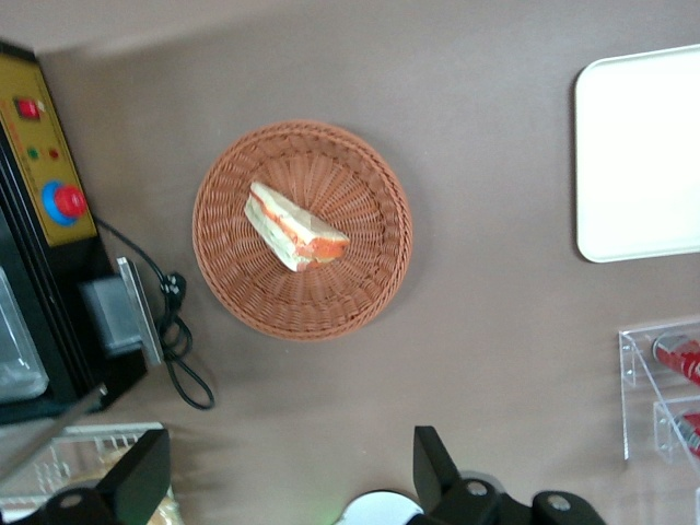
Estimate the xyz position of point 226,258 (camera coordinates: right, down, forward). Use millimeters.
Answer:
(-175, -13, 588)

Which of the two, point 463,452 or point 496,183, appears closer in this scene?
point 496,183

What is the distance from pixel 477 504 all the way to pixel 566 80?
605 mm

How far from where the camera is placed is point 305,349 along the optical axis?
0.651 meters

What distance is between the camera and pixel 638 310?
61.3cm

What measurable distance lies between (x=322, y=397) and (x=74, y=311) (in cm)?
36.1

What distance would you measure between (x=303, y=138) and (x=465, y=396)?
0.448 m

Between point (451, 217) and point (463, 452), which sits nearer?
point (451, 217)

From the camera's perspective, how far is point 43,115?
534 millimetres

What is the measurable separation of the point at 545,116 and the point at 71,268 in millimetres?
643

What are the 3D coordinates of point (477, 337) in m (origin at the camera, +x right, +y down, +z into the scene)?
(0.186, 0.103, 0.634)

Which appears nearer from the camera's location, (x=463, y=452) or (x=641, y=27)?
(x=641, y=27)

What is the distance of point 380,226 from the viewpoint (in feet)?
1.906

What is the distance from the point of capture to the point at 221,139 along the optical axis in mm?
593

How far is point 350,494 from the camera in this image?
2.292 ft

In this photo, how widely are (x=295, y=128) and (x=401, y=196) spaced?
0.519 ft

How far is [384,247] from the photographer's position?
0.584 meters

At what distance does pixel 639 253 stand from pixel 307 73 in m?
0.527

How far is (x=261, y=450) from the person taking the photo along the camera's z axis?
27.22 inches

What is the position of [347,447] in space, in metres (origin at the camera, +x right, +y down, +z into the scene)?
(-0.009, 0.290, 0.682)

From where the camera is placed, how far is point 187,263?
630 mm
